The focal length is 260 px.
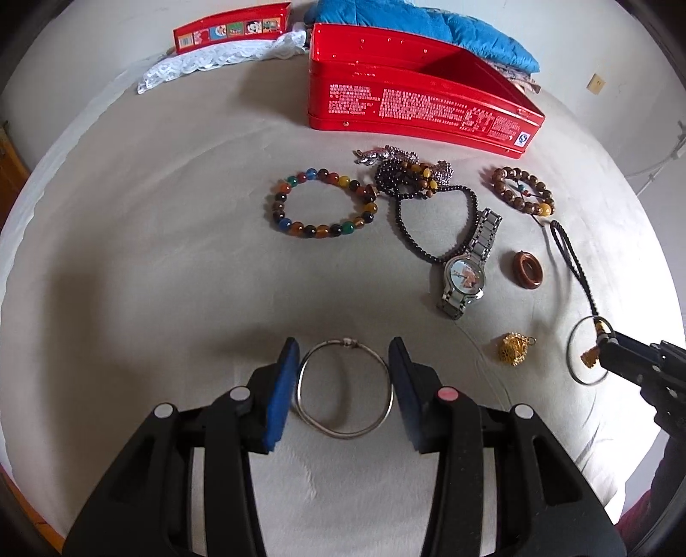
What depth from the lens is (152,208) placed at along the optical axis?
0.159m

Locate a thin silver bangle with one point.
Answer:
[345,431]

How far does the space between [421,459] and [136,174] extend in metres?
0.311

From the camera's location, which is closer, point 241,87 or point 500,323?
point 500,323

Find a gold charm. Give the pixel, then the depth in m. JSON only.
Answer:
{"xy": [514, 349], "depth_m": 0.133}

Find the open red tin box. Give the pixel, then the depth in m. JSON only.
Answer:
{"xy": [411, 112], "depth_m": 0.193}

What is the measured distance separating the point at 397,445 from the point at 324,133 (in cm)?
23.8

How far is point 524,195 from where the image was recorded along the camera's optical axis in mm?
204

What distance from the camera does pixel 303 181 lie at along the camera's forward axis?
0.177 meters

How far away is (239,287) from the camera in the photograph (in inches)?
5.55

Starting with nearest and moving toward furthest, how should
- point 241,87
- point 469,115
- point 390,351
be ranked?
point 390,351 → point 469,115 → point 241,87

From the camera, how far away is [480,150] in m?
0.228

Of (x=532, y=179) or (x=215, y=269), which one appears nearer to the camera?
(x=215, y=269)

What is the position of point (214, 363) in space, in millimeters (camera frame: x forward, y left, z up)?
(122, 69, -43)

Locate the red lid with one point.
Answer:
(231, 28)

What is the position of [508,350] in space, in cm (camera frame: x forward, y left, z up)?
(13.4, -10.0, -4.2)

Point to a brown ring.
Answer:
(528, 266)

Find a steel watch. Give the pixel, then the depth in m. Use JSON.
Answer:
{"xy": [467, 269], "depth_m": 0.155}

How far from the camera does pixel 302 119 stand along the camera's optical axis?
21.4 cm

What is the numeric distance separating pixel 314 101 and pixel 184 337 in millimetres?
203

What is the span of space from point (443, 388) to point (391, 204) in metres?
0.133

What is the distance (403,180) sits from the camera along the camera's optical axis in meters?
0.182

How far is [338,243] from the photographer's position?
0.520 feet
